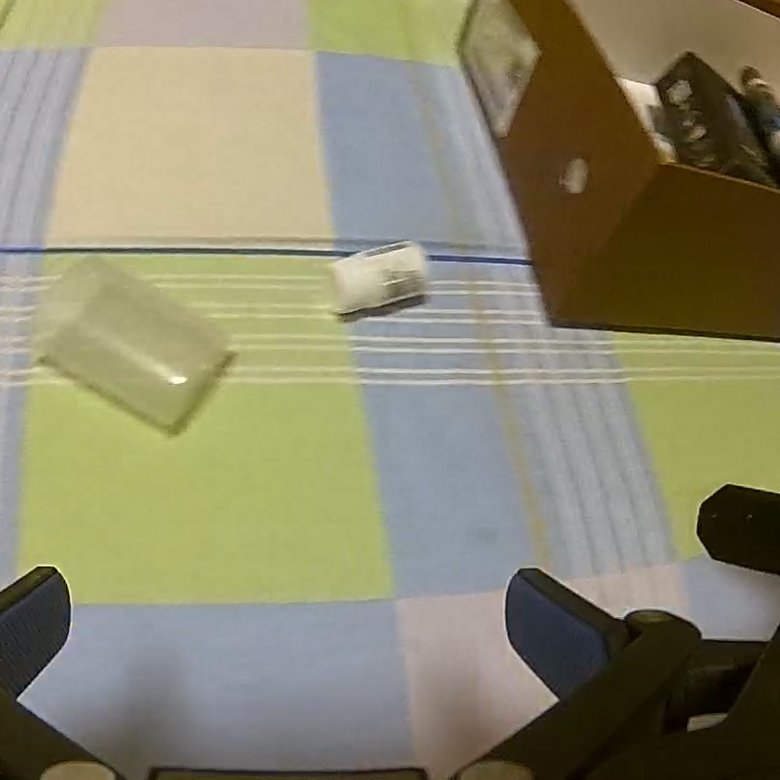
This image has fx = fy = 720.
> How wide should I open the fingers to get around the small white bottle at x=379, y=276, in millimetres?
29 millimetres.
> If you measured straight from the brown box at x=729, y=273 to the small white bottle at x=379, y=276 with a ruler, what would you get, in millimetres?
185 millimetres.
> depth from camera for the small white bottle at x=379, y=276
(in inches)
12.8 inches.
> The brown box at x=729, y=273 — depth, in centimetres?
31.3 centimetres.
